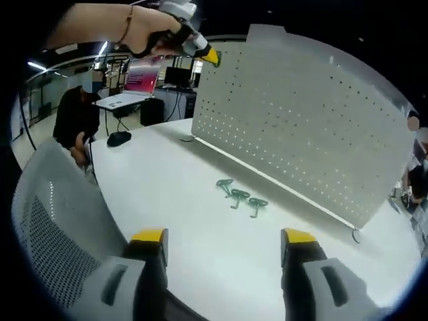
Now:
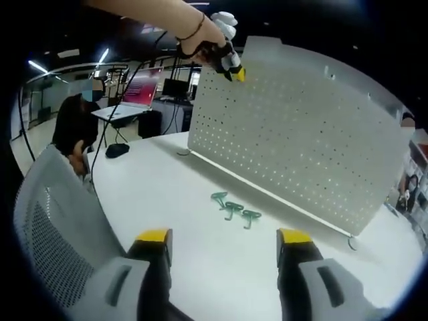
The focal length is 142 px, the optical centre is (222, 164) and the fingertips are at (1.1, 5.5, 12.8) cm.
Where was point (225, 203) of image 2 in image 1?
[230, 190]
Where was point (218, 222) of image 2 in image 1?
[223, 210]
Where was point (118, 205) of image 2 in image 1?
[119, 195]
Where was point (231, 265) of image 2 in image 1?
[237, 256]
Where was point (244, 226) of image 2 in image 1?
[250, 215]
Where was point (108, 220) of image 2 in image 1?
[109, 210]
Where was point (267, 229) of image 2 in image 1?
[274, 218]
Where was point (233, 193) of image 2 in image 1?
[238, 180]
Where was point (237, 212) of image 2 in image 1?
[243, 200]
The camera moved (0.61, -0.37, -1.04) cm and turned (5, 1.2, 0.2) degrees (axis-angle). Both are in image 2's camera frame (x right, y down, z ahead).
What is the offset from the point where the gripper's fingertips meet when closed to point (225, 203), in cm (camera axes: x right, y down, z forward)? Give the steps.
Same point in image 1: (230, 190)
Lens distortion: small
Corrected for the turn = (230, 190) rotated by (-5, -1.2, -0.2) degrees = (227, 203)
Shift in x = 227 − 225 = 2 px, too small to triangulate
Depth by eye ≈ 32.5 cm
Right of the camera ≈ 0.6 cm
Down from the camera ≈ 9.3 cm
Offset = (right, down, depth) − fingertips = (0.6, 9.3, 32.5) − (1.1, 5.5, 12.8) = (-0.5, 3.8, 19.7) cm
Between the fingers? no
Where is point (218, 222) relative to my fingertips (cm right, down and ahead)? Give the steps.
Same point in image 1: (223, 210)
Lens distortion: small
Corrected for the turn = (223, 210) rotated by (-5, -1.2, -0.2) degrees = (220, 224)
Shift in x = 220 − 218 = 2 px, too small to triangulate
Depth by eye ≈ 28.2 cm
Right of the camera ≈ -0.9 cm
Down from the camera ≈ 12.3 cm
Offset = (right, down, depth) − fingertips = (-0.9, 12.3, 28.2) − (1.1, 5.5, 12.8) = (-2.0, 6.8, 15.4) cm
Between the fingers? no
